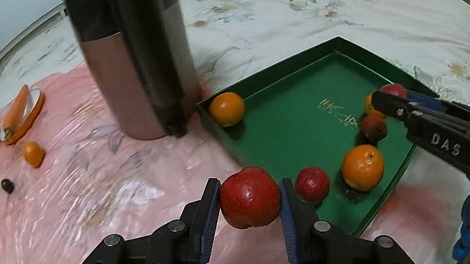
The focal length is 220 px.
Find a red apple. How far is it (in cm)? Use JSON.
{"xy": [250, 197], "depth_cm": 9.9}
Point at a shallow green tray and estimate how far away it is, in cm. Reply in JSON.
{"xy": [282, 116], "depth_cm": 27.0}
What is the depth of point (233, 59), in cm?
35.4
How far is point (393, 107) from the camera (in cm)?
14.5
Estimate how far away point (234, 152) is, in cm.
21.1
